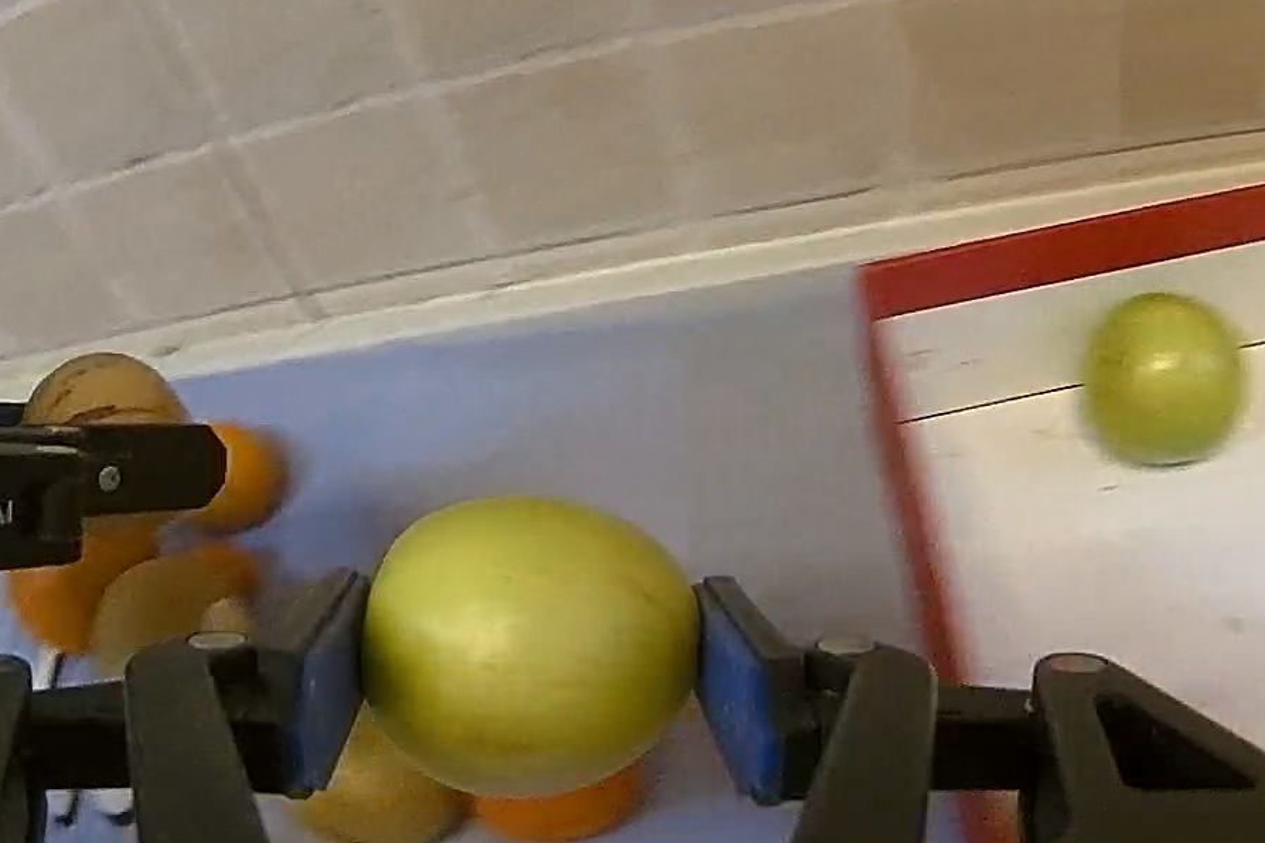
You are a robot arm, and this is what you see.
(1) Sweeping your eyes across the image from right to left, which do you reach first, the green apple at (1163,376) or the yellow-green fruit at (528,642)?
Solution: the green apple
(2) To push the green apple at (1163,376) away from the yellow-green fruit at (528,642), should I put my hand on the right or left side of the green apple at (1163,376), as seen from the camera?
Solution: left
